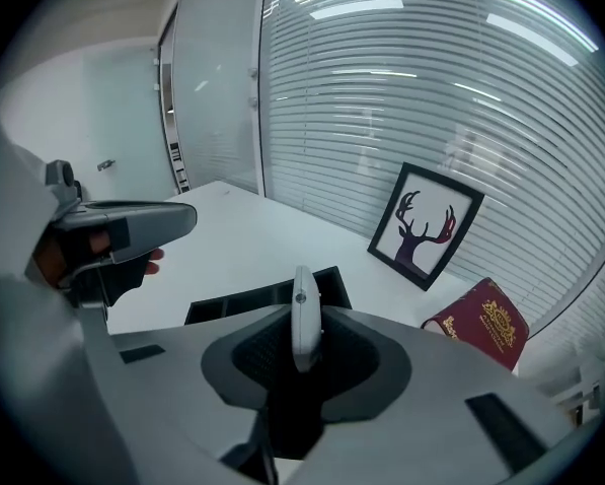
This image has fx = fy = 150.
Which lies at a shorter distance from the camera: the slim white remote control near 302,306 or the surface at 407,273?
(a) the surface at 407,273 (b) the slim white remote control near 302,306
b

Which is further off, the surface at 271,104 or the surface at 387,348?
(a) the surface at 387,348 (b) the surface at 271,104
b

What's the depth to the surface at 323,251?
(a) 16.7 centimetres (b) 174.5 centimetres (c) 36.5 centimetres (d) 79.8 centimetres
c

Find the distance between the slim white remote control near 302,306 and the surface at 271,104.
(a) 53.3 centimetres (b) 108.9 centimetres (c) 222.8 centimetres (d) 455.7 centimetres
a

Say whether the surface at 401,332 is located less than 4 centimetres from the camera that shot this.
(a) Yes (b) No
b

Give me the range from the camera to the surface at 386,260.
(a) 31.2 centimetres (b) 62.1 centimetres
a

i need the depth for the surface at 357,138
(a) 85.9 centimetres (b) 49.9 centimetres (c) 28.9 centimetres
c

Give the 3D distance separating the surface at 386,260 and the surface at 401,332.
(a) 28.4 centimetres (b) 14.6 centimetres
a

